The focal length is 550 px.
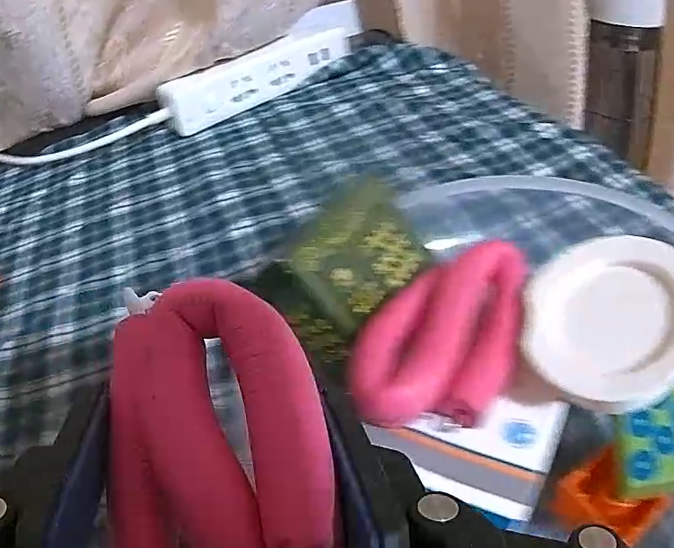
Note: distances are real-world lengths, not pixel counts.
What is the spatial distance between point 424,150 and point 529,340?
9.15 inches

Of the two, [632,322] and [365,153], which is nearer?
[632,322]

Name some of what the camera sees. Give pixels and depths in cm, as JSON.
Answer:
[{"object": "orange brick", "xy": [600, 499], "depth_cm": 15.6}, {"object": "green box", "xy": [349, 265], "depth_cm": 21.2}, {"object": "white lid", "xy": [614, 319], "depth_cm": 16.5}, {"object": "white power strip", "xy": [259, 81], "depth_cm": 46.9}, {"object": "green-and-blue brick", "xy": [672, 436], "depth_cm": 14.8}]

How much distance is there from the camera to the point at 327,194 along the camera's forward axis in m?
0.348

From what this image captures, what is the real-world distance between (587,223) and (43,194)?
0.408 metres

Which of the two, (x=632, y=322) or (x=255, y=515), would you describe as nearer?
(x=255, y=515)

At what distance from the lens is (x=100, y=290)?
305 mm

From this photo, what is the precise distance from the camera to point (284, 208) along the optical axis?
342 millimetres

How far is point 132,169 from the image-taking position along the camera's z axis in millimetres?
421

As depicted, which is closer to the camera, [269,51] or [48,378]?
[48,378]

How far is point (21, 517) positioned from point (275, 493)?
0.042m

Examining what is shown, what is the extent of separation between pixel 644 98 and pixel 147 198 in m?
0.595

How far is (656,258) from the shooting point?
0.168 m

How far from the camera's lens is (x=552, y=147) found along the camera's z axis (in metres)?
0.356

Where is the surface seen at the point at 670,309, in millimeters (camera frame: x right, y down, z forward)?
(110, 12, 156)

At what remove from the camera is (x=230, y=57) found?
448mm

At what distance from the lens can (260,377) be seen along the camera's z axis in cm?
10.3

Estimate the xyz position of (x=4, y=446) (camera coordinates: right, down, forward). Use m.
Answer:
(-0.155, 0.085, 0.222)
